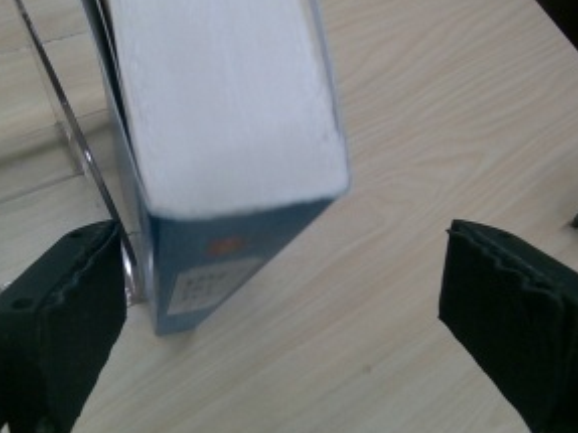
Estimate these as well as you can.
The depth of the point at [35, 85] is 11.9 in.
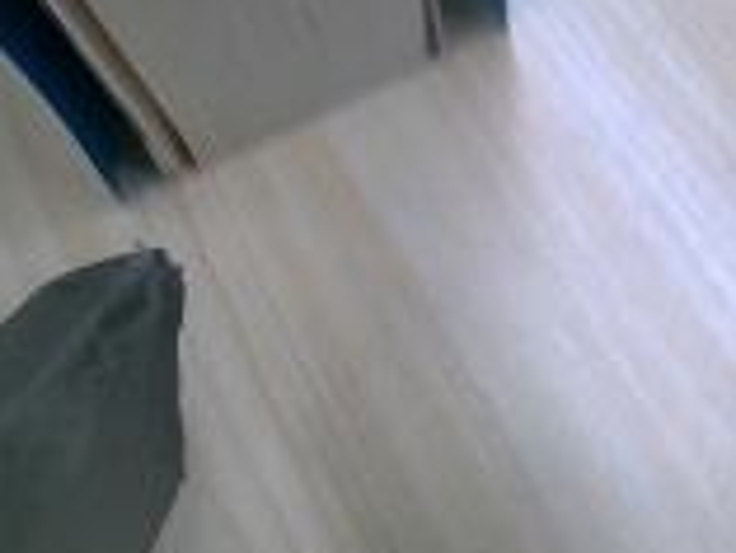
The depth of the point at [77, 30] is 4.6 in.
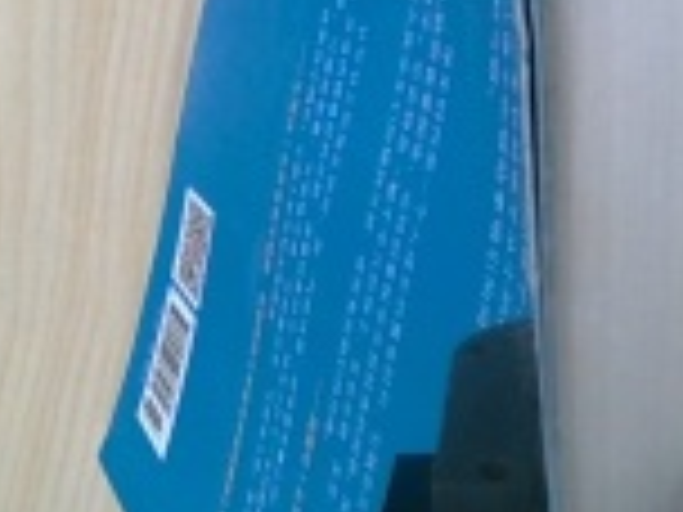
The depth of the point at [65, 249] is 13.2 in.
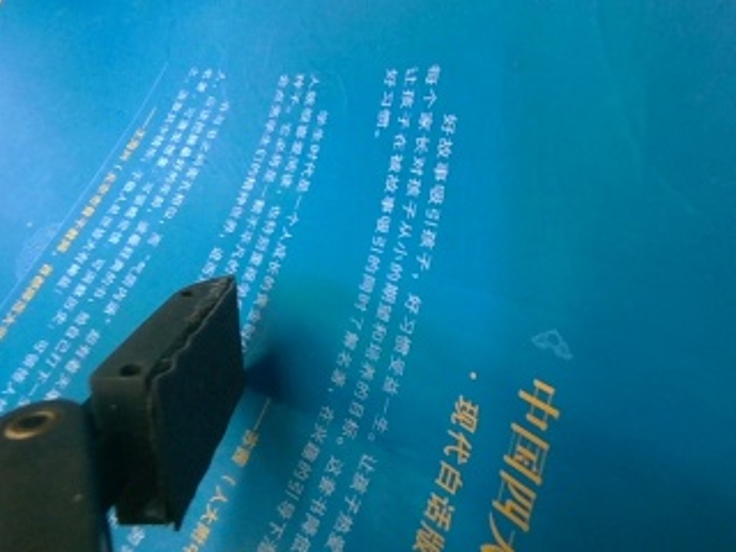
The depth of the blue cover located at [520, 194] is 3.4 in.
